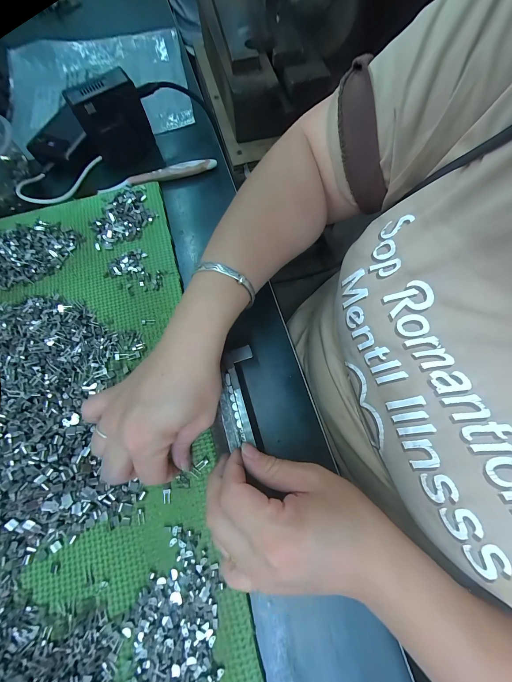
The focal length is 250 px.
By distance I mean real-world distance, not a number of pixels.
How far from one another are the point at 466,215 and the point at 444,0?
13.3 cm

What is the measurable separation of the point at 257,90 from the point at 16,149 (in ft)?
1.030

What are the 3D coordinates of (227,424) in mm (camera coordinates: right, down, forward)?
(-23, 67, 205)

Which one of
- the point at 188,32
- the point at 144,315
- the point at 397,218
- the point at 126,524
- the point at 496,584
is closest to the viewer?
the point at 496,584

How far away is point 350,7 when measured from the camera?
12.35 inches

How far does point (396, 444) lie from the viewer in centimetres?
16.2

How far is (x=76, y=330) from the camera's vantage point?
9.80 inches

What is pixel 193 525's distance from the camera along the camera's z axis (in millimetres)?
201

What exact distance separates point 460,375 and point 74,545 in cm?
30.0

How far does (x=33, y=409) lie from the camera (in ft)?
0.732

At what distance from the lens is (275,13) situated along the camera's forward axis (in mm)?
317

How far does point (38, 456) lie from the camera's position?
0.198 m

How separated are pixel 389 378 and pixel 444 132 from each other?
15.9 cm

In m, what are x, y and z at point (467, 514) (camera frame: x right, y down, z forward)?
(0.107, 0.088, 0.129)

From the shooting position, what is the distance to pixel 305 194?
23.2cm

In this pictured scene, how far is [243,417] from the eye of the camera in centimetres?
20.6

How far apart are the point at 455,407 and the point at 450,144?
0.543 feet

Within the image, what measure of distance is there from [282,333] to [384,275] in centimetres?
11.1

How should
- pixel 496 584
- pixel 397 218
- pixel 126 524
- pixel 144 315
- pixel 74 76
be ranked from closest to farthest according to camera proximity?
1. pixel 496 584
2. pixel 397 218
3. pixel 126 524
4. pixel 144 315
5. pixel 74 76

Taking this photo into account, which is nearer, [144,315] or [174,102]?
[144,315]

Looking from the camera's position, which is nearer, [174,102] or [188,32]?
[174,102]

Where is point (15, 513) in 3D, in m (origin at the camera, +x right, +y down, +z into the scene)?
(-0.183, 0.132, 0.193)
